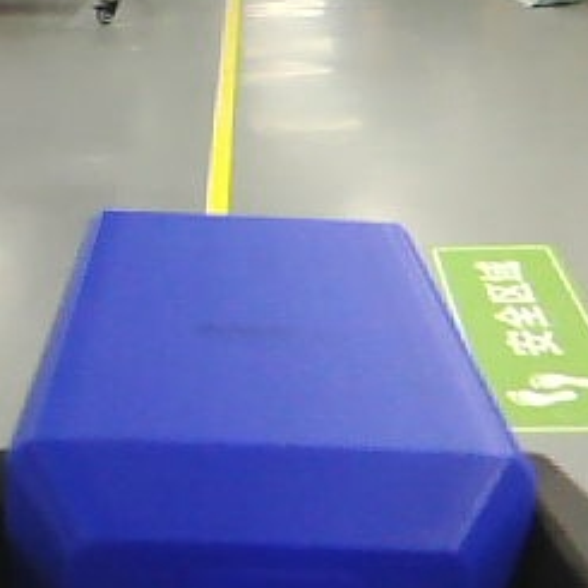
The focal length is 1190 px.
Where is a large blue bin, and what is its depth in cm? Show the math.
Position in the image: (270, 466)
Edge pixels: (8, 535), (522, 535)
Apparent size = 522 - 8 = 514 px
True size: about 4.4 cm
Distance from the camera = focal length * true size / apparent size = 1190 * 4.4 / 514 = 10.2 cm
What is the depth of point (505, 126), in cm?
347.4
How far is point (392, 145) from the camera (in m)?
3.335
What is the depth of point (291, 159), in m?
3.244
